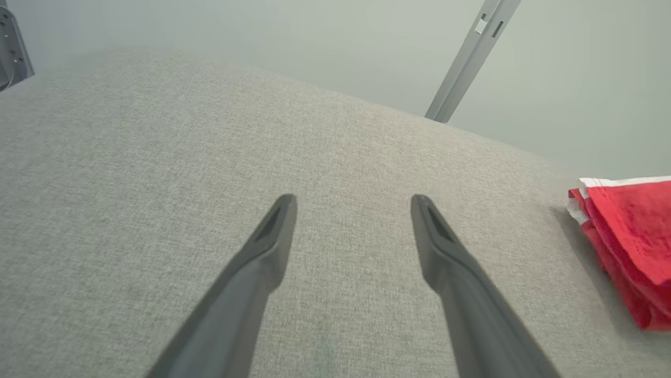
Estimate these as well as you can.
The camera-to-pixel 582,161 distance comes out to 833 mm.
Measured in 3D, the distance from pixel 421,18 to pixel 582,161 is 684 mm.
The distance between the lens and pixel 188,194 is 201 mm.
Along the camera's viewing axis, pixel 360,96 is 710 mm out.
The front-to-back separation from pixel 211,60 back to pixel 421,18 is 221 mm.
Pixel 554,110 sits 732 mm from the camera.
